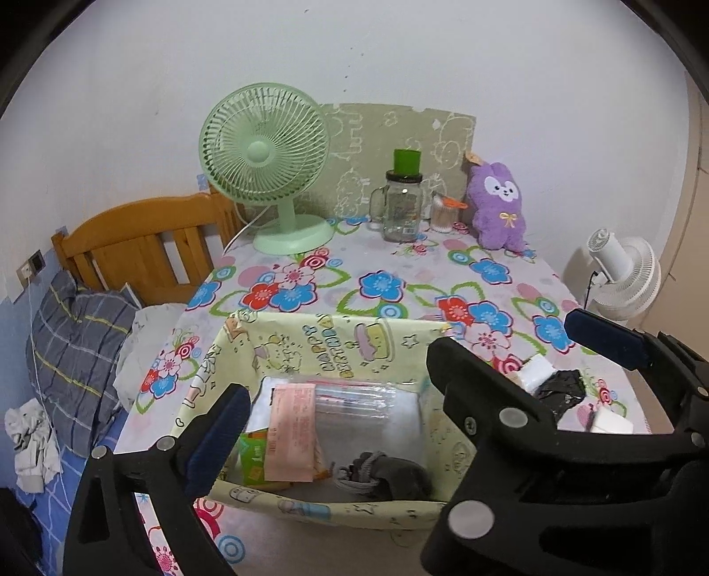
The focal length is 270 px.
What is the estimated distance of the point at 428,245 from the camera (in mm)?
542

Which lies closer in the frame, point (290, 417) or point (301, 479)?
point (301, 479)

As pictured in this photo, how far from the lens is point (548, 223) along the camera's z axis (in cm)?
64.1

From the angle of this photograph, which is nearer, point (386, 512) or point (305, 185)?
point (386, 512)

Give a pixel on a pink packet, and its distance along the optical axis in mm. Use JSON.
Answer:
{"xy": [290, 432], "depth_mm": 206}

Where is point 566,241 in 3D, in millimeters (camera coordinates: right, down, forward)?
(673, -220, 671)

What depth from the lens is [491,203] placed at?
513 mm

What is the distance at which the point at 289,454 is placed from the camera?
0.631ft

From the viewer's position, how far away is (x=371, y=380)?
0.866ft

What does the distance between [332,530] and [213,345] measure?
18.6cm

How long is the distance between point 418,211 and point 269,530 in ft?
1.81

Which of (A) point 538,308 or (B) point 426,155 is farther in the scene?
(B) point 426,155

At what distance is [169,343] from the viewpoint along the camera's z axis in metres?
0.33

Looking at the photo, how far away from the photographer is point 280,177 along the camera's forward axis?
1.262 ft

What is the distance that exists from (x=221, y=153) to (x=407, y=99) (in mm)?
414

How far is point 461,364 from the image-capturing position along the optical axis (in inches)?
3.16

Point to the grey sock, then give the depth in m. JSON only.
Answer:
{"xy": [386, 476], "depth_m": 0.159}

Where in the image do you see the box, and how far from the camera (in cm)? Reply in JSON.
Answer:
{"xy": [319, 341], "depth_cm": 23.8}

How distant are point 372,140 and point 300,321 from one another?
0.51 meters

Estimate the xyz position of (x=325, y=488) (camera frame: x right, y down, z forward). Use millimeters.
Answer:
(-28, 154, 198)
